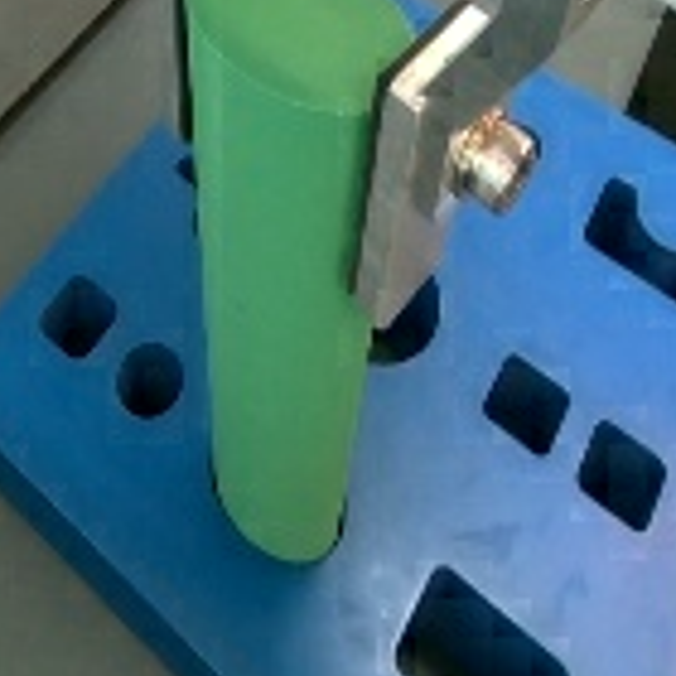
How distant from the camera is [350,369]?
172 millimetres

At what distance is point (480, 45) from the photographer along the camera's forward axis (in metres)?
0.116

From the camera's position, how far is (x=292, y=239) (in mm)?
141

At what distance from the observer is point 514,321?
271mm

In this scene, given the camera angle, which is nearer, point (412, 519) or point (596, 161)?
point (412, 519)

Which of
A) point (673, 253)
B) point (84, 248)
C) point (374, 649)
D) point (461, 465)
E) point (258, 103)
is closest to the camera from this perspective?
point (258, 103)

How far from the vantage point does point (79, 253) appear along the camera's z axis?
268 mm

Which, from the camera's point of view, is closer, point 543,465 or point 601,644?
point 601,644

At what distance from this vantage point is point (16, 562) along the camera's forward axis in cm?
26.7

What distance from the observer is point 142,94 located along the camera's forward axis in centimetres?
37.5

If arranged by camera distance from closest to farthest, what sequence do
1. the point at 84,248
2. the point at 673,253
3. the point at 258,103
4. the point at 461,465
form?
the point at 258,103
the point at 461,465
the point at 84,248
the point at 673,253

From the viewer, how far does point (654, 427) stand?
25.7cm

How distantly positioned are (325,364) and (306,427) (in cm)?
1.9

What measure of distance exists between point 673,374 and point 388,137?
0.182 meters

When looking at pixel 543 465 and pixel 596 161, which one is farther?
pixel 596 161

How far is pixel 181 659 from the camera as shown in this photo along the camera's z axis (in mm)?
231

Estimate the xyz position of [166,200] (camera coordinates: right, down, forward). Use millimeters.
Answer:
(-65, -39, 282)

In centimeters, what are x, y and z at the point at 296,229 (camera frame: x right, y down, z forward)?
(-0.8, -1.5, 13.9)

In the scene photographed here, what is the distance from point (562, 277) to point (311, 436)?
5.29 inches

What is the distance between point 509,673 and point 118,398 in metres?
0.140

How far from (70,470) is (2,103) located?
187 millimetres

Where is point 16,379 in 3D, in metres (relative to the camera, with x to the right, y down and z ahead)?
(-0.108, 0.010, 0.243)

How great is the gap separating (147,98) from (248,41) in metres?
0.264
